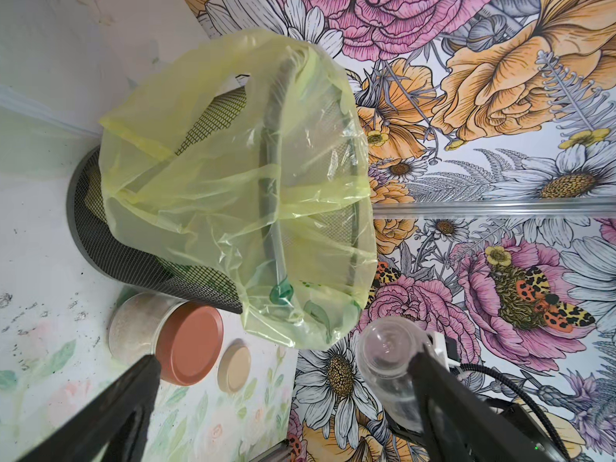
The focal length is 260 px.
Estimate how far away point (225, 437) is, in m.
0.51
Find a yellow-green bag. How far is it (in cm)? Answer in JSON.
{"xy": [251, 204], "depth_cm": 14.0}
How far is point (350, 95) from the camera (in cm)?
27.0
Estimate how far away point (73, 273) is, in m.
0.28
